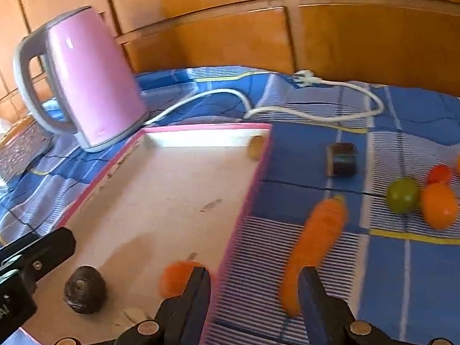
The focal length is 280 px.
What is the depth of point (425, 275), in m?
0.180
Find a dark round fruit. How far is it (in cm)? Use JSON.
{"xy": [84, 288], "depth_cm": 19.0}
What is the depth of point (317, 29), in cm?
40.4
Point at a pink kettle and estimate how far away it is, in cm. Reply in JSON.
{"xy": [81, 80], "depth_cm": 34.9}
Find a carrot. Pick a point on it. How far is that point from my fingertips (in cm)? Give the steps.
Where the fingertips would meet: pixel (254, 276), depth ~ 12.9 cm
Carrot: pixel (313, 245), depth ~ 19.7 cm
Forward = object depth - fingertip depth = 19.7 - 12.9 = 6.8 cm
Right of the fingertips ~ 4.2 cm
Down from the fingertips ~ -0.2 cm
Distance = sqrt(forward**2 + right**2 + down**2) = sqrt(6.8**2 + 4.2**2 + (-0.2)**2) = 8.0 cm
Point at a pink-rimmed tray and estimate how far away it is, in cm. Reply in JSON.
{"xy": [168, 195], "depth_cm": 29.6}
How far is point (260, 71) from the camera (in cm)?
47.1
